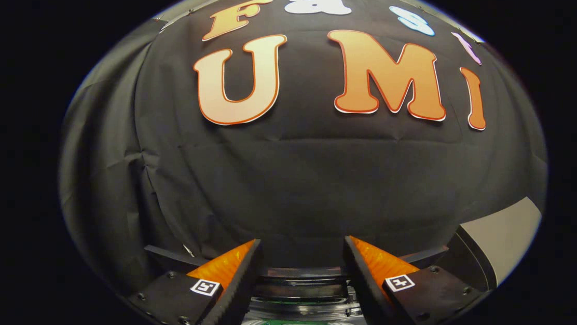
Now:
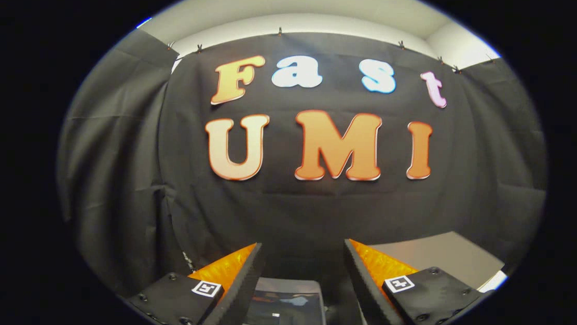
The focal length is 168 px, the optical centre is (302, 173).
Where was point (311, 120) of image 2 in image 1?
[350, 38]
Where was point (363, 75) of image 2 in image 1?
[398, 16]
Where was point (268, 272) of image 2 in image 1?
[293, 259]
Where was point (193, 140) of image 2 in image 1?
[178, 90]
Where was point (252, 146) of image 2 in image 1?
[262, 72]
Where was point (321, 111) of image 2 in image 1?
[361, 32]
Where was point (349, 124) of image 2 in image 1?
[402, 50]
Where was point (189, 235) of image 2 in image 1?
[183, 217]
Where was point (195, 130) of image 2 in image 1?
[181, 77]
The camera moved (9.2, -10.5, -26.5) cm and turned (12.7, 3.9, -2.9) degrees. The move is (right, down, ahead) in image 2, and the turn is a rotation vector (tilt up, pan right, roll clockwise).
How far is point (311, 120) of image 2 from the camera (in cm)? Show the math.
Same point in image 1: (350, 38)
Lens distortion: too large to triangulate
Estimated depth ~ 66.7 cm
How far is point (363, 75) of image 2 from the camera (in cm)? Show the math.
Same point in image 1: (398, 16)
Lens distortion: too large to triangulate
Estimated depth ~ 64.7 cm
